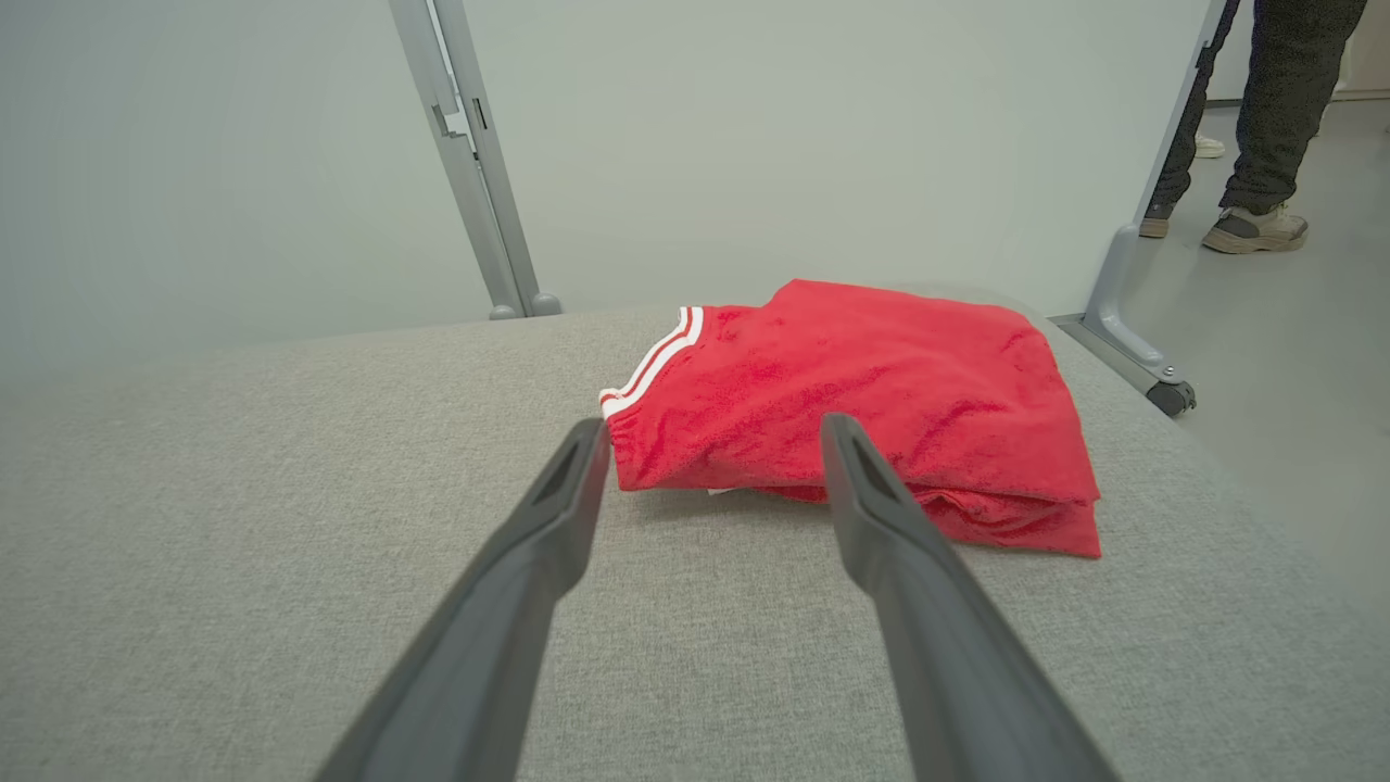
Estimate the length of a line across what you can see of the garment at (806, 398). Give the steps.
Physical size ≈ 20.2 cm
Endpoints: (634, 373), (1082, 439)
Size in the image = √((1082 - 634)² + (439 - 373)²) = 453 px
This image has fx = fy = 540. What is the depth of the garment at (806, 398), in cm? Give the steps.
Depth = focal length · physical size / size in the image = 540 · 20.2 / 453 = 24.1 cm
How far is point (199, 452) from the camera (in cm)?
33.9
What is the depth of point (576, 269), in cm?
75.0
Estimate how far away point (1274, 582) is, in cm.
20.8
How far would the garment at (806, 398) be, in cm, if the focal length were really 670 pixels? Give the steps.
Depth = focal length · physical size / size in the image = 670 · 20.2 / 453 = 29.9 cm
